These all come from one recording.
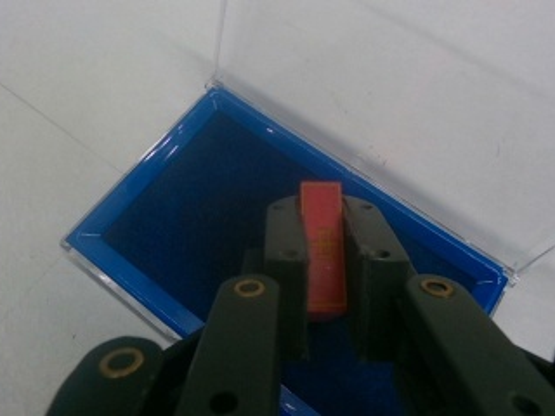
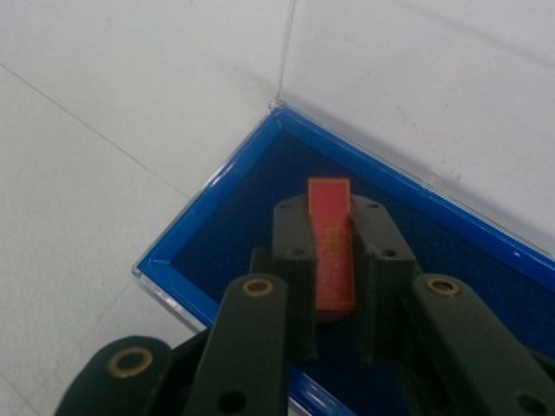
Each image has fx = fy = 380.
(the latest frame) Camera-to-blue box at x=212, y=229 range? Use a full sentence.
The scene depth at the blue box at x=212, y=229 is 135 mm.
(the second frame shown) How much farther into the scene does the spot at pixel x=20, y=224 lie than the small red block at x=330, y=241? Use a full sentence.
Seen from the camera, the spot at pixel x=20, y=224 lies further off than the small red block at x=330, y=241 by about 69 mm.
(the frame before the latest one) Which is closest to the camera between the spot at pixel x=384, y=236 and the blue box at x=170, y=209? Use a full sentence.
Weighing the spot at pixel x=384, y=236 against the blue box at x=170, y=209 for camera distance, the nearer is the spot at pixel x=384, y=236.
